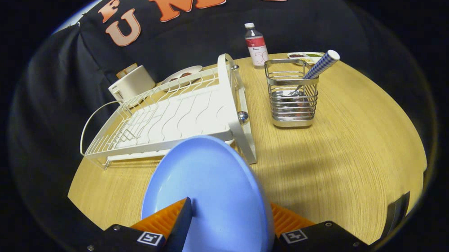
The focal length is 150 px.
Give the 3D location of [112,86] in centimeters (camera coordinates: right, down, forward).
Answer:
(-44.9, -20.3, 45.2)

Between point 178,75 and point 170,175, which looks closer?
point 170,175

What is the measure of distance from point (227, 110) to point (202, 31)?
0.66 meters

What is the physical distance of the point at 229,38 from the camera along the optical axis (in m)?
0.57

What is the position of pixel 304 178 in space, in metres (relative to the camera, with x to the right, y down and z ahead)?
(0.098, 0.069, 0.148)

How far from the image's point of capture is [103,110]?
0.78 m

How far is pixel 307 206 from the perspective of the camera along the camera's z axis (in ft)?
0.39

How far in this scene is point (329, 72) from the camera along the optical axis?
31.9cm

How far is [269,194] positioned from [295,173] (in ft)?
0.14

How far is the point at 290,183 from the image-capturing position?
150 millimetres

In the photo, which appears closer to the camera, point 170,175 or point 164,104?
point 170,175

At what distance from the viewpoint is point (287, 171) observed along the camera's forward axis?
164 millimetres

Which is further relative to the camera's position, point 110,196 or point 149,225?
point 110,196

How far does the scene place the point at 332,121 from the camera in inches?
7.60

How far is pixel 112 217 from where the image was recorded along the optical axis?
0.16 meters

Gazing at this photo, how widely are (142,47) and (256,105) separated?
0.78 m

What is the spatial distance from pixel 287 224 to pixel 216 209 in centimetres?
6.5
